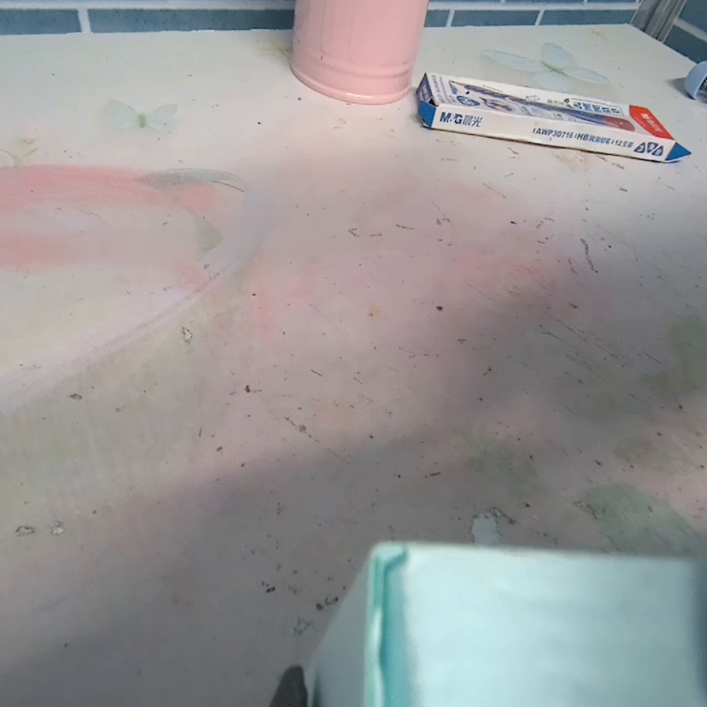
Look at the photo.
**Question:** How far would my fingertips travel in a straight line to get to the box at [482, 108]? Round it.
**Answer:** ~0.36 m

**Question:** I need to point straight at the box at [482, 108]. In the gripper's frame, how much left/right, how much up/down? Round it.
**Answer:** 0.10 m to the right, 0.11 m up

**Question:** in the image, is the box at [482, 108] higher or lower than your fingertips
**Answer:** higher

